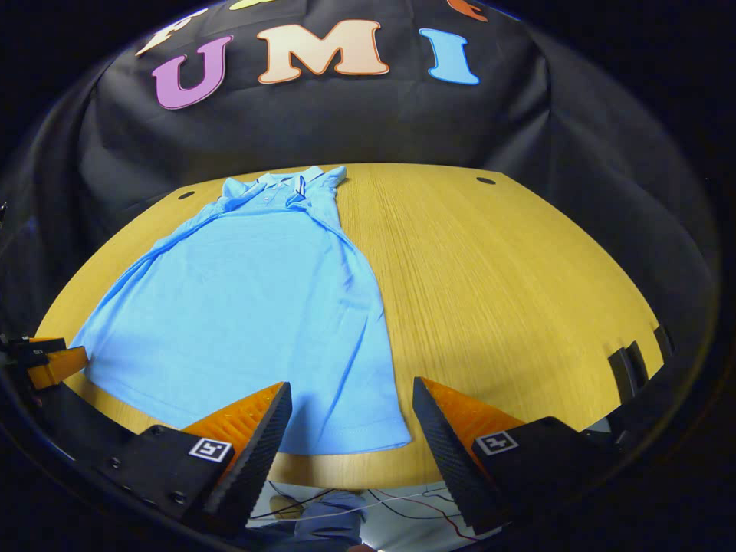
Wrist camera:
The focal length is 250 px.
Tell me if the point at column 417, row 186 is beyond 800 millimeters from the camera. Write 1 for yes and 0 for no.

0

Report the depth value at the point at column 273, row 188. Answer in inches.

Roughly 18.7 inches.

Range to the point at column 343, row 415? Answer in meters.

Roughly 0.134 meters.

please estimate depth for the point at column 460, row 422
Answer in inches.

Roughly 3.5 inches.

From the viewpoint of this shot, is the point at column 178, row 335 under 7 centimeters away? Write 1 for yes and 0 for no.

0

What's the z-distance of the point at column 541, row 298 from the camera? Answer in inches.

Roughly 8.5 inches.

